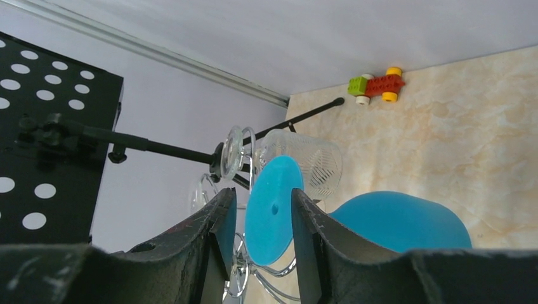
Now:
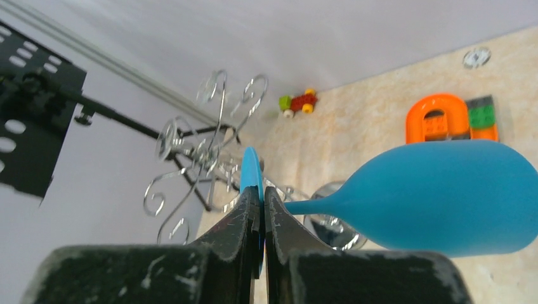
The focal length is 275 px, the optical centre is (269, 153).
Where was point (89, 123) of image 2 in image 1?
[123, 159]
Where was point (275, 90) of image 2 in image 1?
[344, 68]
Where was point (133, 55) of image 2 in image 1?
[171, 41]
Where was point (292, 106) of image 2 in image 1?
[368, 91]
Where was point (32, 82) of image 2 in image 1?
[51, 137]
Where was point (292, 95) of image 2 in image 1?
[369, 75]
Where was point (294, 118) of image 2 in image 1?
[370, 106]
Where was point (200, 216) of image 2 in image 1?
hidden
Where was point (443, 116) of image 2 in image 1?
out of view
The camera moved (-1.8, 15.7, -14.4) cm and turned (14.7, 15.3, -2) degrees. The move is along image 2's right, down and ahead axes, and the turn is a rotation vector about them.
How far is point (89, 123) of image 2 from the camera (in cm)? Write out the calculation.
In image 1: (123, 159)
Lens distortion: small
With the camera's turn undone = (123, 159) rotated by (-14.7, -15.3, 2) degrees = (-1, 233)
Disparity in y = 233 − 123 = 110 px
Pixels from centre = 233 − 153 = 80 px
Depth = (focal length × move down − pixels from centre × move ahead) / disparity = (275 × 15.7 − 80 × (-14.4)) / 110 = (4317.5 − (-1152)) / 110 = 5469.5 / 110 = 49.7 cm
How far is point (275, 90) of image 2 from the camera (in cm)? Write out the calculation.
In image 1: (344, 68)
Lens distortion: small
With the camera's turn undone = (344, 68) rotated by (-14.7, -15.3, 2) degrees = (268, 144)
Disparity in y = 144 − 90 = 54 px
Pixels from centre = 144 − 153 = -9 px
Depth = (focal length × move down − pixels from centre × move ahead) / disparity = (275 × 15.7 − (-9) × (-14.4)) / 54 = (4317.5 − 129.6) / 54 = 4187.9 / 54 = 77.6 cm
